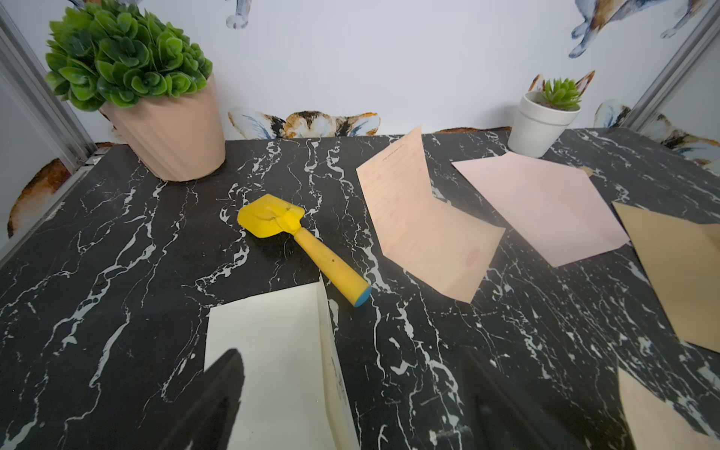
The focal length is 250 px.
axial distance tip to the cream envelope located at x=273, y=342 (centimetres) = 9.3
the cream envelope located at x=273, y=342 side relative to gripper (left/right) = left
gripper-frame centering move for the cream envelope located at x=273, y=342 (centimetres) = left by 7.1; down by 10.7
